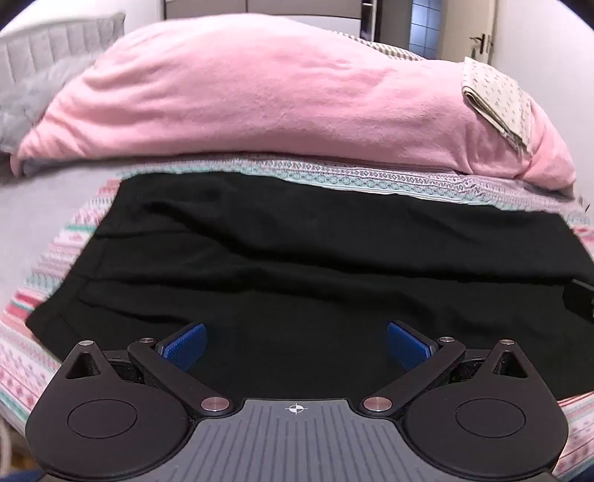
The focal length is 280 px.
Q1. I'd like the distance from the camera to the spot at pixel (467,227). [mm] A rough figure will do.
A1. 355

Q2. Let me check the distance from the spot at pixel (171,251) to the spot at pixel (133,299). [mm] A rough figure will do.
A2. 79

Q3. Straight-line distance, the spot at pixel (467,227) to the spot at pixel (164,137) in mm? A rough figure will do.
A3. 583

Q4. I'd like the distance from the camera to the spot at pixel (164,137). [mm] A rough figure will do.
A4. 492

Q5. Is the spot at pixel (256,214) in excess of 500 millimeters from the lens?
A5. No

